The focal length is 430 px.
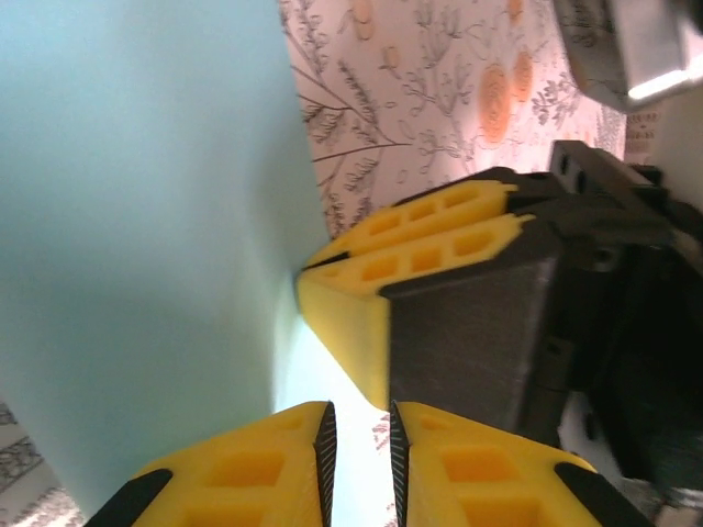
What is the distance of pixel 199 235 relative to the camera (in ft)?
0.336

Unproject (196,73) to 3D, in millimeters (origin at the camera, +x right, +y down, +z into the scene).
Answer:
(-36, -43, 96)

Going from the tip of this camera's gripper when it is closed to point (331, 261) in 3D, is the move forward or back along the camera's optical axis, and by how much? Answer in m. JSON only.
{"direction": "forward", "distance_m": 0.032}

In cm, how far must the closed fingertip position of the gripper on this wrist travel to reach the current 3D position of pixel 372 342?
1.8

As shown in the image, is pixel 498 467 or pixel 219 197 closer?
pixel 498 467

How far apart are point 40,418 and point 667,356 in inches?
4.98

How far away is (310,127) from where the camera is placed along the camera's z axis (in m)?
0.124

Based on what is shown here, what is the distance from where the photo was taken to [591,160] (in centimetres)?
12.3

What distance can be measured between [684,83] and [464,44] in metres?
0.127

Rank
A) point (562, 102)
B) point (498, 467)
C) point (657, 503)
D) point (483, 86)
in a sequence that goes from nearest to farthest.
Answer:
point (498, 467)
point (657, 503)
point (483, 86)
point (562, 102)

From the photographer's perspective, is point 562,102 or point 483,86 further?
point 562,102

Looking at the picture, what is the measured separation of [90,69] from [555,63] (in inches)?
11.13

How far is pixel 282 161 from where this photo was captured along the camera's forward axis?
0.388ft

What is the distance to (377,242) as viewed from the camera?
0.122 meters

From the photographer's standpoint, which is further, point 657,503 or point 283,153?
point 283,153

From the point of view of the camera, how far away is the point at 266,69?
0.361ft

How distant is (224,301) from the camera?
110 millimetres

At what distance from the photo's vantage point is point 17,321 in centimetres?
7.7

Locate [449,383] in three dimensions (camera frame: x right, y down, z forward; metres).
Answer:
(0.023, 0.029, 0.103)

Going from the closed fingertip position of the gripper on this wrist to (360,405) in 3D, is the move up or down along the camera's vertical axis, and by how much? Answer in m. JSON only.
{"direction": "down", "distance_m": 0.019}

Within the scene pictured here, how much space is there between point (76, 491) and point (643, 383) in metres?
0.121

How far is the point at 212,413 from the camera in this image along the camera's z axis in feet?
0.368

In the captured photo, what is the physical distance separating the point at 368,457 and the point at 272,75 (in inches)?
5.64

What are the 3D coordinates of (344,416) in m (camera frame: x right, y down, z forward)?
(-0.004, 0.056, 0.156)

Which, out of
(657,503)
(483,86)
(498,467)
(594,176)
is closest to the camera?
(498,467)

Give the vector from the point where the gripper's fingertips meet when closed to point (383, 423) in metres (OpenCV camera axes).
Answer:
(0.010, 0.031, 0.083)
